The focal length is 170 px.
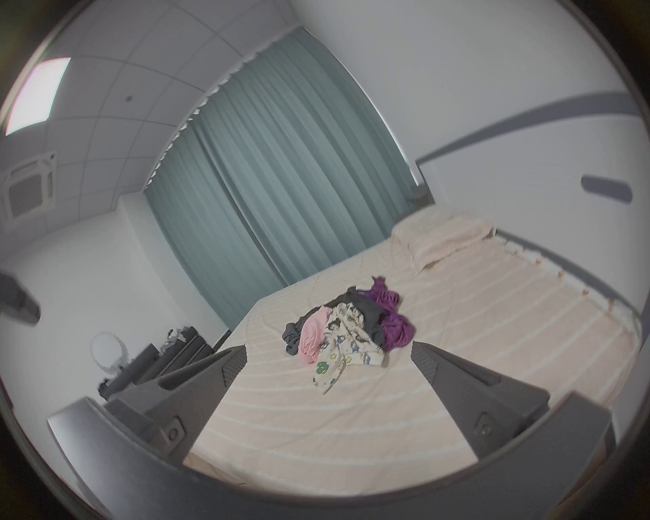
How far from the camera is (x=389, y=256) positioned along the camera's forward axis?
1.081 metres

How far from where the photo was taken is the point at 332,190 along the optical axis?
1.622 m

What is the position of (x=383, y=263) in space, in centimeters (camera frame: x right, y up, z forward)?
(35.7, -1.8, 103.2)

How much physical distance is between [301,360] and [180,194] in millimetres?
2668

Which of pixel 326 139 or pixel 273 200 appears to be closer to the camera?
pixel 326 139

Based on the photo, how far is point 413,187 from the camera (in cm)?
145.0

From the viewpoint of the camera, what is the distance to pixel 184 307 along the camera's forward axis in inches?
85.96

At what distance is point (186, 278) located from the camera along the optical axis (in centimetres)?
238.9

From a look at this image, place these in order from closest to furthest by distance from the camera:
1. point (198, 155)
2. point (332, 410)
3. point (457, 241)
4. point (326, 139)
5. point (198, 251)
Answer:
point (332, 410), point (457, 241), point (326, 139), point (198, 155), point (198, 251)

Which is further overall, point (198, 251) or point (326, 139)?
point (198, 251)

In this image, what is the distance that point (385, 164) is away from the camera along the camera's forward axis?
1.464m

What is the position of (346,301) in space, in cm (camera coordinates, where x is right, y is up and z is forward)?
(9.2, -17.4, 72.8)

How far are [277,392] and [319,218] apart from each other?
1.514m

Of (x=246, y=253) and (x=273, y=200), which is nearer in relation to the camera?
(x=273, y=200)

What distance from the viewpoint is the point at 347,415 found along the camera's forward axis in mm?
357

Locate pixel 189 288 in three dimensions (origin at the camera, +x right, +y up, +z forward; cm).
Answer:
(-217.1, -45.7, 237.5)

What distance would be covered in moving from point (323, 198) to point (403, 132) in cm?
92.6

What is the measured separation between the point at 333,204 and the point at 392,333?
1416mm

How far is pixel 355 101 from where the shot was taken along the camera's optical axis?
126.2cm

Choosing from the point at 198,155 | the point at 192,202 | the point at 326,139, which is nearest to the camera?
the point at 326,139

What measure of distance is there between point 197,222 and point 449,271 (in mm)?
2722

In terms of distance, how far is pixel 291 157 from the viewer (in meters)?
1.562

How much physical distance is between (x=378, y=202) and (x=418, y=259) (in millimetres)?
1016
